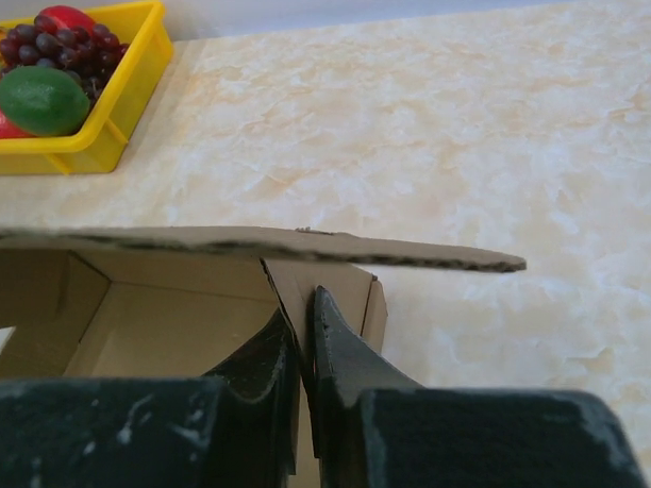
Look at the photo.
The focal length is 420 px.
Please report the distance between the lens and the spot at pixel (x=508, y=32). Use centimeters. Just the number.
44.7
Quick one: depth of the spot at pixel (x=107, y=336) in centimeters? Just the number.
34.9
the depth at the spot at pixel (x=14, y=452) in centimeters? Just the number.
3.0
Give me the range from the camera to the spot at pixel (x=122, y=219). Use centimeters. Just the number.
41.8
How far away from the viewer does the spot at pixel (x=415, y=308) sit in centimeters? Just the number.
31.2
